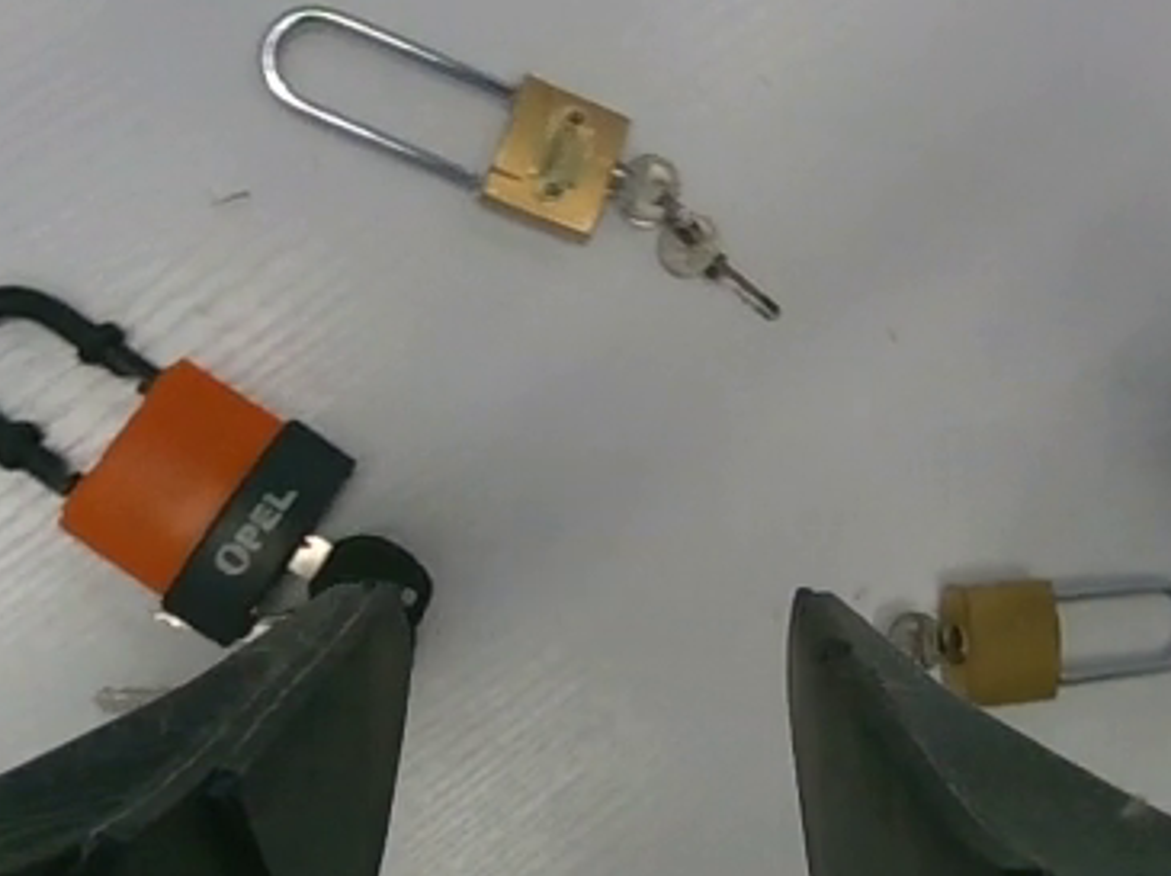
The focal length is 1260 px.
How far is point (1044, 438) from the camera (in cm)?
31.6
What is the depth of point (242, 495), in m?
0.245
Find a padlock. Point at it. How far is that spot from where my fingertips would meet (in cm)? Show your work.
Where the fingertips would meet: pixel (591, 607), depth ≈ 15.0 cm
Padlock: pixel (213, 489), depth ≈ 24.5 cm
Forward = object depth - fingertip depth = 24.5 - 15.0 = 9.5 cm
Right of the fingertips ≈ -7.7 cm
Down from the fingertips ≈ -1.3 cm
Distance = √(forward² + right² + down²) = √(9.5² + (-7.7)² + (-1.3)²) = 12.3 cm
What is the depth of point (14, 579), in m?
0.254
